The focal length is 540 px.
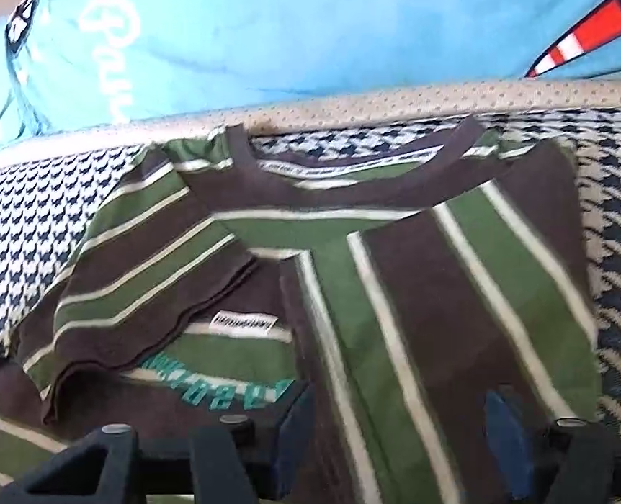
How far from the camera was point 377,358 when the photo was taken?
224 millimetres

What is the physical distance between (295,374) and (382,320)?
46mm

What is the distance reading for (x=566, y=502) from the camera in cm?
6.1

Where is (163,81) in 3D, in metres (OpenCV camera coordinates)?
(-0.147, -0.164, 0.491)

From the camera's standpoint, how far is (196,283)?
0.993 feet

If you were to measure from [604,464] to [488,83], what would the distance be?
13.30 inches

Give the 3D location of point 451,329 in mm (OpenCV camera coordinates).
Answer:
(59, 33, 219)

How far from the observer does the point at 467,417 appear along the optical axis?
187mm

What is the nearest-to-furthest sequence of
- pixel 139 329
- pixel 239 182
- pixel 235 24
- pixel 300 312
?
pixel 300 312
pixel 139 329
pixel 239 182
pixel 235 24

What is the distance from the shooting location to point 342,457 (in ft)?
0.64

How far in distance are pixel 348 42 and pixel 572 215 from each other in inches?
9.77

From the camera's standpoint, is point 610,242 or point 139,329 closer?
point 610,242

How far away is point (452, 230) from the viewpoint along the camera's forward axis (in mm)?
266

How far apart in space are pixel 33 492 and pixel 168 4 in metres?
0.48

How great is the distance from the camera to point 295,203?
0.33 metres

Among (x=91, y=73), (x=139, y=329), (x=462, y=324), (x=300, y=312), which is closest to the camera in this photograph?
(x=462, y=324)

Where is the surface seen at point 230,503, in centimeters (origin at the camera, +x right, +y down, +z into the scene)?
(-1.2, 3.4, 6.8)

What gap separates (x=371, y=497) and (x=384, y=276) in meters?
0.11

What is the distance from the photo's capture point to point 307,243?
298mm

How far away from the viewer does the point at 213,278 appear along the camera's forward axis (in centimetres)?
30.1

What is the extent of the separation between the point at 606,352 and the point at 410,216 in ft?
0.42

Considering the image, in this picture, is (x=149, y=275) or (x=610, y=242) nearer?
(x=610, y=242)

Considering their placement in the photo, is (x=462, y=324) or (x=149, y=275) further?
(x=149, y=275)
